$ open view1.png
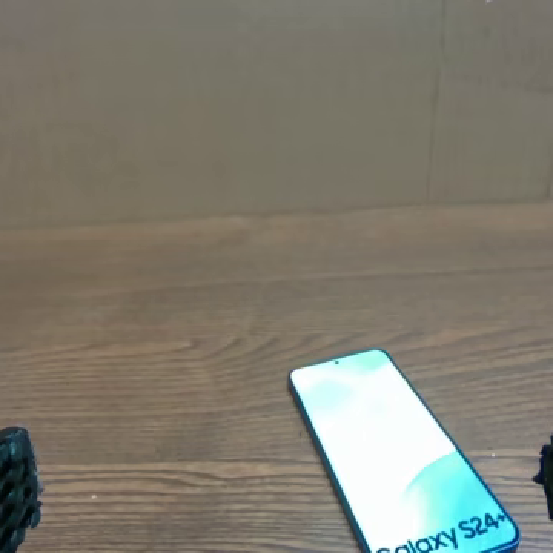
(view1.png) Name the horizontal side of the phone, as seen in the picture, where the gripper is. Left.
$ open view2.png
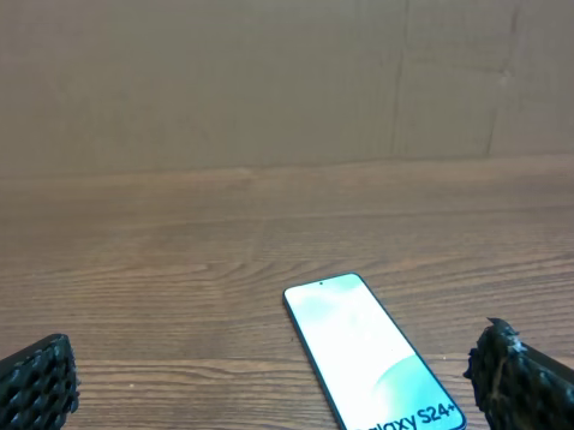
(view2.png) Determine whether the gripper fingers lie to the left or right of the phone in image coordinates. Left.
